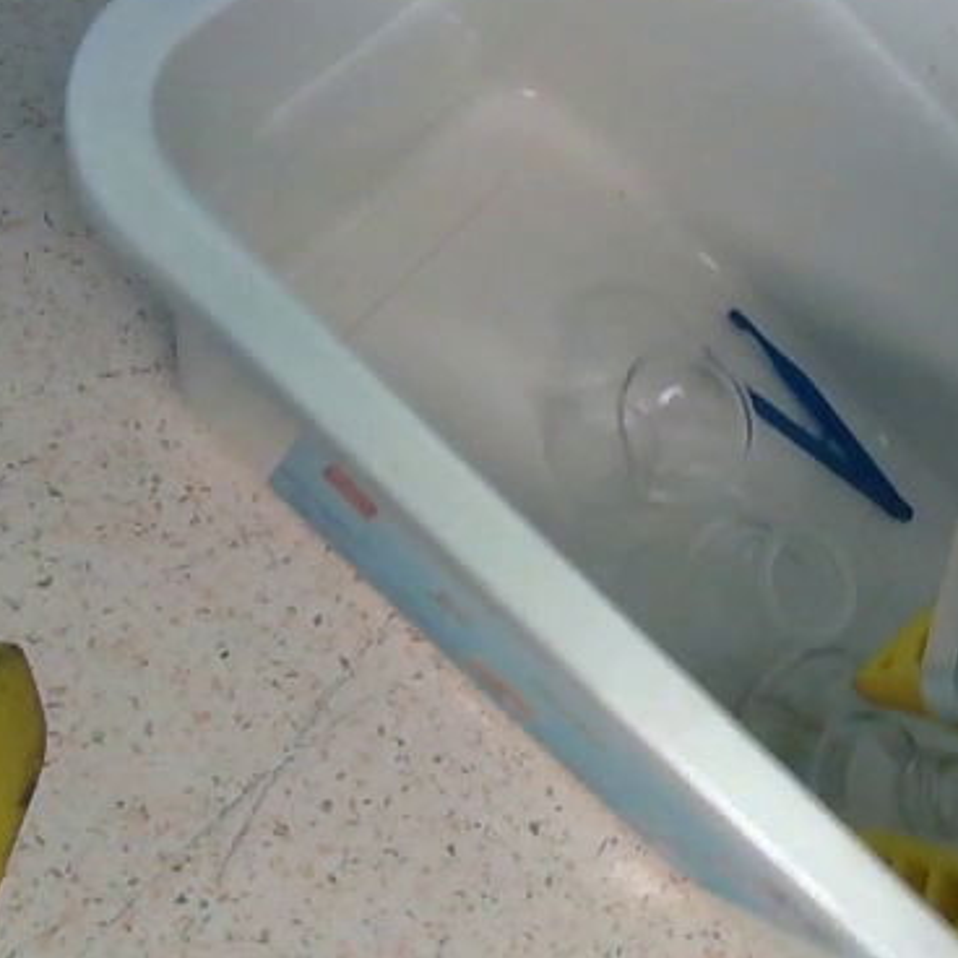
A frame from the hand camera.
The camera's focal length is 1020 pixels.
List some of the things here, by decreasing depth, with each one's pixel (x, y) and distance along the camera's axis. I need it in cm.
1. blue object: [831, 441], 40.2 cm
2. clear plastic cup: [675, 428], 38.0 cm
3. clear plastic cup: [732, 594], 36.6 cm
4. clear plastic cup: [790, 709], 34.4 cm

